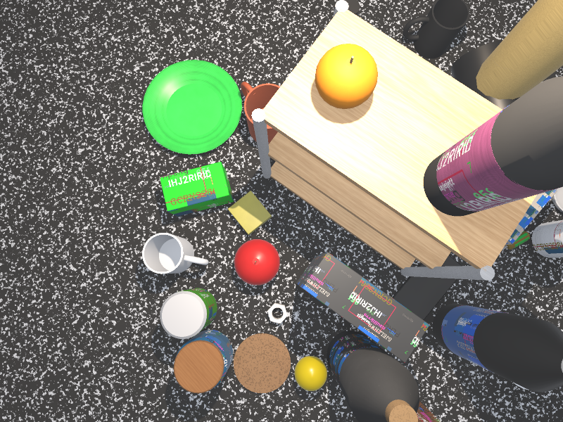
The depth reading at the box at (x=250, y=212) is 73 cm.
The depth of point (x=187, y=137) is 77 cm.
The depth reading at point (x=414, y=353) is 72 cm.
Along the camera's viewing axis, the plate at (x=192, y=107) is 78 cm out.
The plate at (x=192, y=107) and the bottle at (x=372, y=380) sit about 59 cm from each other.
